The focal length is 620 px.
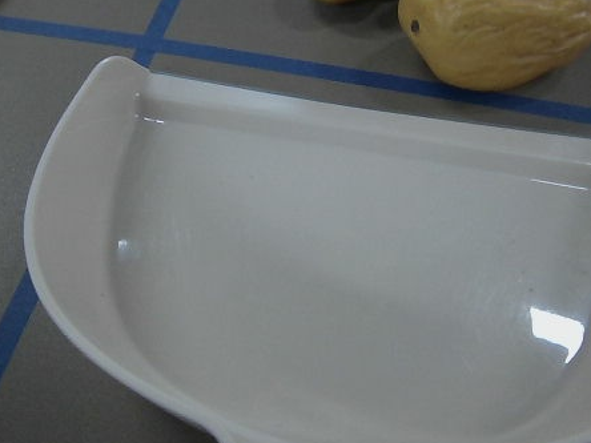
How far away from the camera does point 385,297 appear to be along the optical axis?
23.6 centimetres

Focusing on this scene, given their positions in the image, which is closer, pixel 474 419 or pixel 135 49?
pixel 474 419

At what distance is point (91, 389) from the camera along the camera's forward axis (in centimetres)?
22.0

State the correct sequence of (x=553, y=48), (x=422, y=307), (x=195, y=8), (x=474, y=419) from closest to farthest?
(x=474, y=419) → (x=422, y=307) → (x=553, y=48) → (x=195, y=8)

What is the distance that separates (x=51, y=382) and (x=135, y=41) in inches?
6.74

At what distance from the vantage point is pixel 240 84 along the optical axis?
0.964ft

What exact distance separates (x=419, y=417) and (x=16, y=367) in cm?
14.3

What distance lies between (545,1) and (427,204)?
9.9 cm

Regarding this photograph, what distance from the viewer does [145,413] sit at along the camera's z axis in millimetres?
216

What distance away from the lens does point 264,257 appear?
244 mm

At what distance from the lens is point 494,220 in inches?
9.98

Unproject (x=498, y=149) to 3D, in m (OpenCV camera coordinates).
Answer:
(0.088, -0.031, 0.268)

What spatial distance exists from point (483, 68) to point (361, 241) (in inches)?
3.84

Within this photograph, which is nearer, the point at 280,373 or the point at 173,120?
the point at 280,373

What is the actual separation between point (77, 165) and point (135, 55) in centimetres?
8.3

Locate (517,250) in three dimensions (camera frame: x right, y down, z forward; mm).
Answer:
(88, 11, 246)

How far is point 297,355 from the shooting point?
8.84 inches

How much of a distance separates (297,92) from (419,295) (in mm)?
114

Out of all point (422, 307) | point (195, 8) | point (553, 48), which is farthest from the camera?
point (195, 8)

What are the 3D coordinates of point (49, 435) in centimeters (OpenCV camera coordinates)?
(-8.3, 7.2, 21.2)

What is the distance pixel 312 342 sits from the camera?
0.227 metres

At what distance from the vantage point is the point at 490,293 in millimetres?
237
